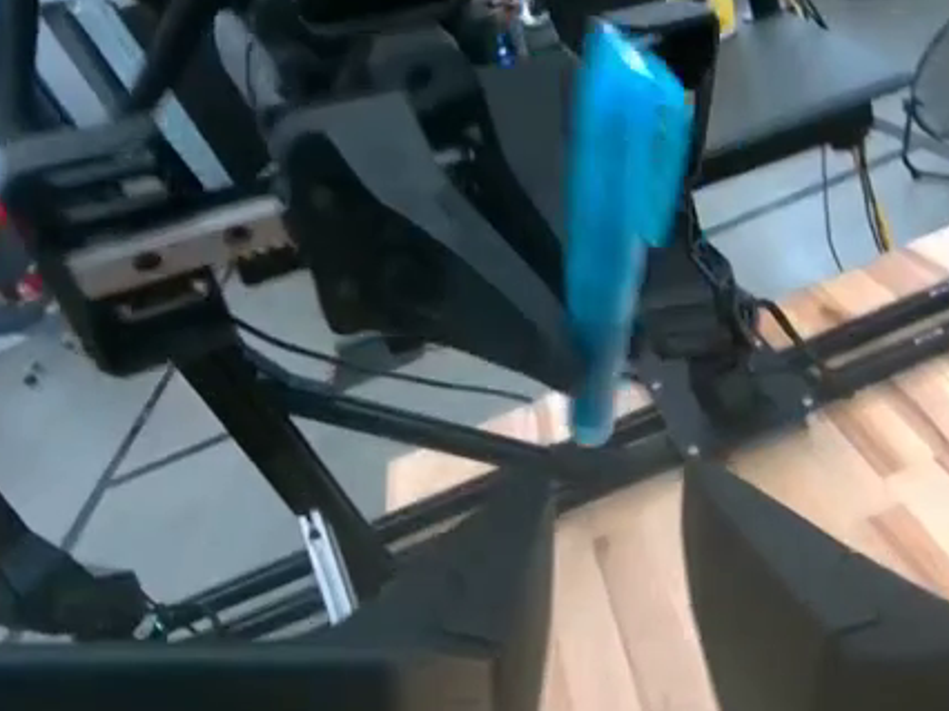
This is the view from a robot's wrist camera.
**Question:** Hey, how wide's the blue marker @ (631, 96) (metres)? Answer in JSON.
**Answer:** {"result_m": 0.016}

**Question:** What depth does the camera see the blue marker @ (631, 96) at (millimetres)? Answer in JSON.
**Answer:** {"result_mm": 103}

